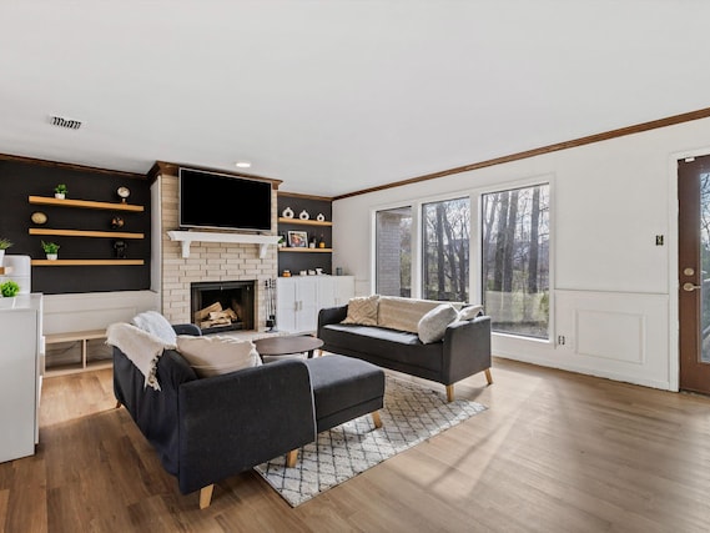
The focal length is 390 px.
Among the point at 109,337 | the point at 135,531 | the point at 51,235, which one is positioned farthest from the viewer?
the point at 51,235

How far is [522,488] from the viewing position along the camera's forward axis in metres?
2.01

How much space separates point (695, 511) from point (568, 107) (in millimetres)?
2754

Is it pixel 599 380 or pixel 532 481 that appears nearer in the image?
pixel 532 481

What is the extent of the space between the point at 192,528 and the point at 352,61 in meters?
2.61

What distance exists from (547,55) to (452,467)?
8.17 feet

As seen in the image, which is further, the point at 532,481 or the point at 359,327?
the point at 359,327

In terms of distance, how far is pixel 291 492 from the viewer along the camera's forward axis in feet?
6.53

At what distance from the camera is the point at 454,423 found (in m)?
2.79

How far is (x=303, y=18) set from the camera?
1.95 metres

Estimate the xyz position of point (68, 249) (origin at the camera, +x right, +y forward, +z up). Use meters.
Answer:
(-3.51, 4.76, 0.21)

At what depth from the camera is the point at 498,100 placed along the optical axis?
9.56ft

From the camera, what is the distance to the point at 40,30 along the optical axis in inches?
81.4

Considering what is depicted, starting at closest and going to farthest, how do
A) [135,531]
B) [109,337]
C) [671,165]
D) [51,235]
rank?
[135,531]
[109,337]
[671,165]
[51,235]

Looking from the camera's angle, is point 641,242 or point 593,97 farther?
point 641,242

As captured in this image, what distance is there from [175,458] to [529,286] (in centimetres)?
396

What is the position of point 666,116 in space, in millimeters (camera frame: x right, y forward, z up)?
(2698, 3302, 1294)

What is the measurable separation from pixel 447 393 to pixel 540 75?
8.10ft

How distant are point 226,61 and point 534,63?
6.23 ft

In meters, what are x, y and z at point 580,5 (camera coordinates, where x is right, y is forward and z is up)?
(1.09, 1.85, 1.26)

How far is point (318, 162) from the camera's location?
4764 millimetres

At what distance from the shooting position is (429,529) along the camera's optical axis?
1.72 meters

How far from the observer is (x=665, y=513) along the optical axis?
1.81 meters
